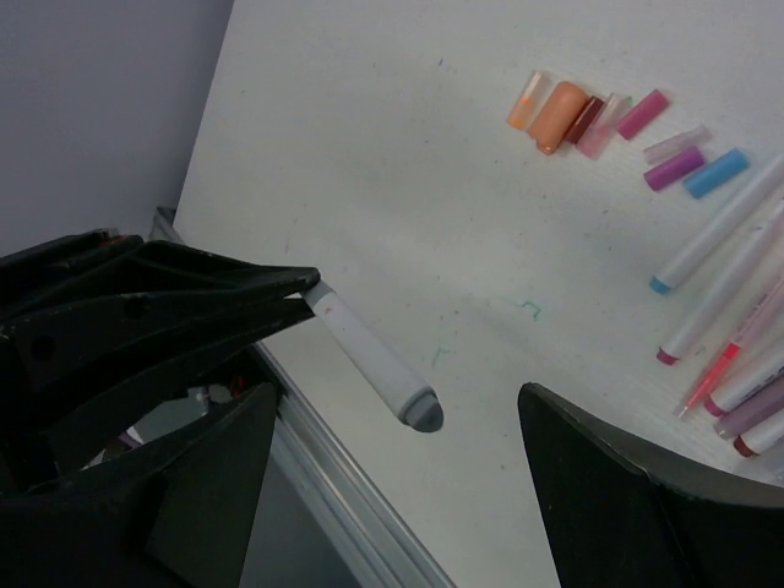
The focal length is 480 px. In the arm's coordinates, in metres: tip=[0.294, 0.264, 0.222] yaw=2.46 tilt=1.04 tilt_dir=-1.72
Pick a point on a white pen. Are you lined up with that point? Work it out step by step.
White pen: at (763, 233)
Spot straight below the gripper: (401, 358)
Gap right in the picture ≈ 0.077 m
Gap up in the picture ≈ 0.050 m
Picture right, in the arm's axes = (cos(yaw), sin(yaw)) = (cos(2.46), sin(2.46)) = (-0.777, 0.630)
Picture up, in the arm's axes = (-sin(yaw), cos(yaw)) = (-0.630, -0.777)
Move = gap right * picture right + gap up * picture up = 0.077 * (-0.777, 0.630) + 0.050 * (-0.630, -0.777) = (-0.091, 0.010) m
Target = tip + move = (0.294, 0.264) + (-0.091, 0.010) = (0.203, 0.274) m
Length of the move = sqrt((-0.091)^2 + 0.010^2) = 0.092 m
Lined up (within 0.02 m)? 0.092 >= 0.02, so no
